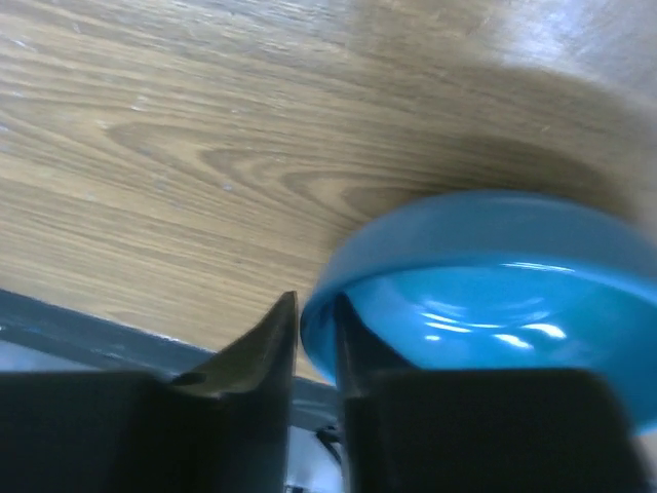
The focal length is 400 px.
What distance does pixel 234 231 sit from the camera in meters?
0.170

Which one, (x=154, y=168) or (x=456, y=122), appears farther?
(x=154, y=168)

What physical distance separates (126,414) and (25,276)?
296 mm

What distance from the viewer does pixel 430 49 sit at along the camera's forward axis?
0.096m

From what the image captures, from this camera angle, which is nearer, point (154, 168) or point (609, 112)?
point (609, 112)

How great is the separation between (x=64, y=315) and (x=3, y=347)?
199mm

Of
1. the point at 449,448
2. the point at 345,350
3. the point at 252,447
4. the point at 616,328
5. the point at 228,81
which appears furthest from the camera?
the point at 616,328

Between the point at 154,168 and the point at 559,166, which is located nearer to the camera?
the point at 559,166

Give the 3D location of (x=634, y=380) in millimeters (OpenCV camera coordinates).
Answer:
(102, 44, 134)

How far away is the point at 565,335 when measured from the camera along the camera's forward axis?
153 mm

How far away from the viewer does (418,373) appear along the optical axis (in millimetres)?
34

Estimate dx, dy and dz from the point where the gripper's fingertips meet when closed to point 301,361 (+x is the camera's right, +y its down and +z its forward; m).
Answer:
(-0.014, 0.054, 0.116)

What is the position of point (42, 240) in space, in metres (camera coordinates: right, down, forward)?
(-0.158, -0.004, 0.218)

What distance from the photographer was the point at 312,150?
12.7 centimetres

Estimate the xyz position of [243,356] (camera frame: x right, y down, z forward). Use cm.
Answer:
(-1.9, 2.4, 8.8)

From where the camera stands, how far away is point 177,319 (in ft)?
0.849

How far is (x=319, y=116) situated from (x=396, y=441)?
0.102m

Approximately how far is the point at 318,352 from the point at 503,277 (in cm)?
7.2

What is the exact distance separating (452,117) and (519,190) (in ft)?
0.107

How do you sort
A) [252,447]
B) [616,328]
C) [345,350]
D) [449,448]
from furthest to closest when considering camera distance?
[616,328] → [345,350] → [252,447] → [449,448]

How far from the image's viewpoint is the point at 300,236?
0.534 feet

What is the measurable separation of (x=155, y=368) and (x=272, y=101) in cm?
31.0

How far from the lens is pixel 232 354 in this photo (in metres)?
0.090

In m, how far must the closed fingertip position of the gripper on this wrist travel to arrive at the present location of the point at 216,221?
0.055

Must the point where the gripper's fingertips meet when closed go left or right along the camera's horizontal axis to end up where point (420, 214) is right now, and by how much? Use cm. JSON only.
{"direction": "right", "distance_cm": 3.0}

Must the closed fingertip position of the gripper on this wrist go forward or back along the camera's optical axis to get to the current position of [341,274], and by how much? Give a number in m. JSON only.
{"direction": "back", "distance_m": 0.038}

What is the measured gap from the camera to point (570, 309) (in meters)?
0.147
